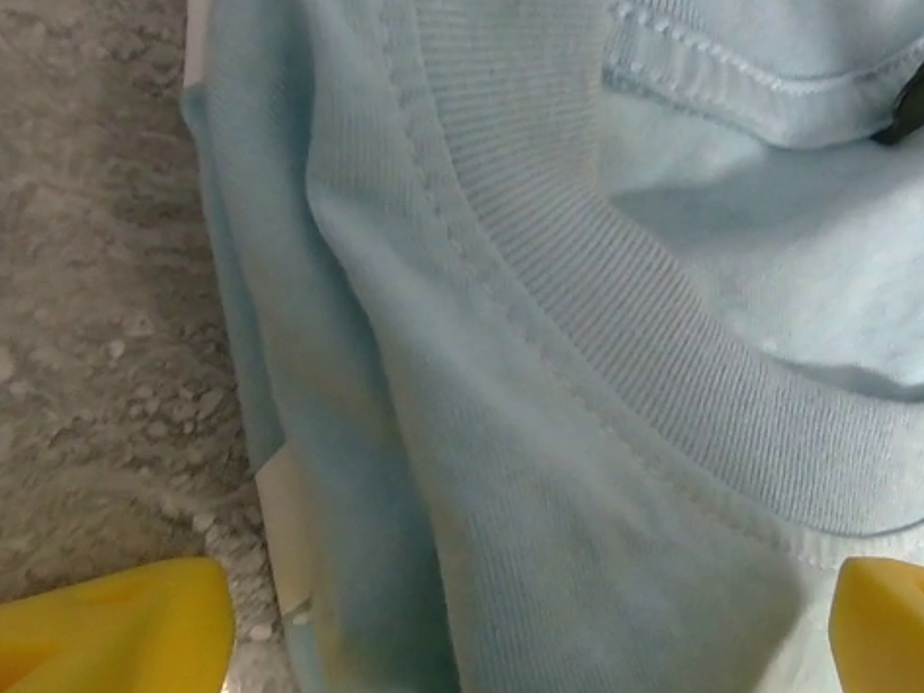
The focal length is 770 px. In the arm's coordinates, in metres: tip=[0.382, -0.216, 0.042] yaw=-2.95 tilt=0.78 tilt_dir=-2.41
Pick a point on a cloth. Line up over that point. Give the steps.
Cloth: at (569, 330)
Going straight down, the gripper lands at: (530, 601)
Offset right in the image ≈ -0.002 m
Offset up in the image ≈ 0.034 m
Image right, in the arm's axes = (cos(yaw), sin(yaw)) = (cos(-2.95), sin(-2.95)) = (-0.982, -0.190)
Image up, in the arm's axes = (-sin(yaw), cos(yaw)) = (0.190, -0.982)
Move = offset right · image right + offset up · image up = -0.002 · (-0.982, -0.190) + 0.034 · (0.190, -0.982) = (0.008, -0.033) m
Target = tip + move = (0.382, -0.216) + (0.008, -0.033) = (0.390, -0.249) m
Length of the move = √(0.008² + (-0.033)²) = 0.034 m
Lined up to begin with (within 0.02 m)? 0.034 ≥ 0.02, so no
